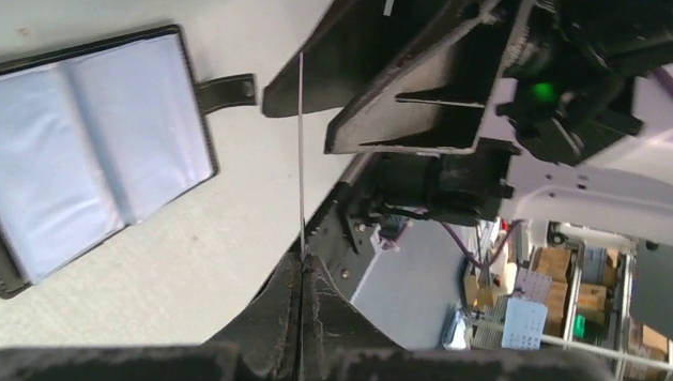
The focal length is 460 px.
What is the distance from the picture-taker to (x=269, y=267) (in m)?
0.398

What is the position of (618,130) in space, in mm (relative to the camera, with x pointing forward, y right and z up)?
(318, 187, 40)

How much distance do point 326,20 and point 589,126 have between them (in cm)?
19.8

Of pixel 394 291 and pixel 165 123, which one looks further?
pixel 394 291

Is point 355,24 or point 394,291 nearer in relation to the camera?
point 355,24

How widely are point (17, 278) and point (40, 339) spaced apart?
0.039m

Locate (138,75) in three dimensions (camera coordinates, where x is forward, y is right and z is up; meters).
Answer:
(0.265, -0.117, 0.068)

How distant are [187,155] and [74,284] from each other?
0.342 ft

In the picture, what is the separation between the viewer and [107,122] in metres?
0.249

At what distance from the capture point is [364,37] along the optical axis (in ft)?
0.804

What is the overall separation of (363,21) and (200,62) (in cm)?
12.8

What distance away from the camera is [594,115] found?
31.0 centimetres

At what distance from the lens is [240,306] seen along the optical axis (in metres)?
0.371

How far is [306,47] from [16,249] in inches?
6.69

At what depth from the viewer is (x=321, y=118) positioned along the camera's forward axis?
451mm

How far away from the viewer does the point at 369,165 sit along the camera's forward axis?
525 millimetres

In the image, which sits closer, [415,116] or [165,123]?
[415,116]

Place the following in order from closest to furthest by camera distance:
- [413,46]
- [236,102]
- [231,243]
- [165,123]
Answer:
[413,46] → [165,123] → [236,102] → [231,243]

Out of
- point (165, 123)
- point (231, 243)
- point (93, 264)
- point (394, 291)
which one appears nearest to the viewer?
point (93, 264)

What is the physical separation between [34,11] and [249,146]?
0.174 m

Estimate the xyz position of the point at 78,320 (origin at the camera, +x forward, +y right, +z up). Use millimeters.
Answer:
(248, -147, -74)

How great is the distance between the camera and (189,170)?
0.989 feet

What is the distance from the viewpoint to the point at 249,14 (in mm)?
350
